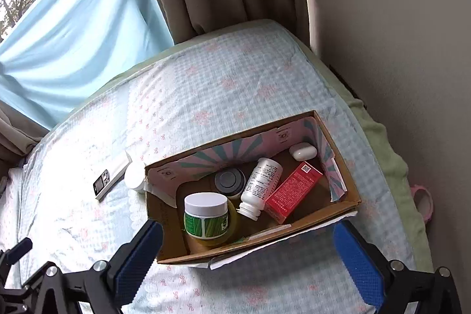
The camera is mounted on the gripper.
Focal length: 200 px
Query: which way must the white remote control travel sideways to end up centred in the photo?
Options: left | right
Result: right
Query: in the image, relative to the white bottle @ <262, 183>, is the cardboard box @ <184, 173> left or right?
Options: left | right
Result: left
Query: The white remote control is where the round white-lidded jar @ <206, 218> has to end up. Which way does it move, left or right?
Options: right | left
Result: left
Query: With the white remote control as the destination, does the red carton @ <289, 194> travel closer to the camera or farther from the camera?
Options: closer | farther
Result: farther
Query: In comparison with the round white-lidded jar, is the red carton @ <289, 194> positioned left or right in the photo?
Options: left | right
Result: right
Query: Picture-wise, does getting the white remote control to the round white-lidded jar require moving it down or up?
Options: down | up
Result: down
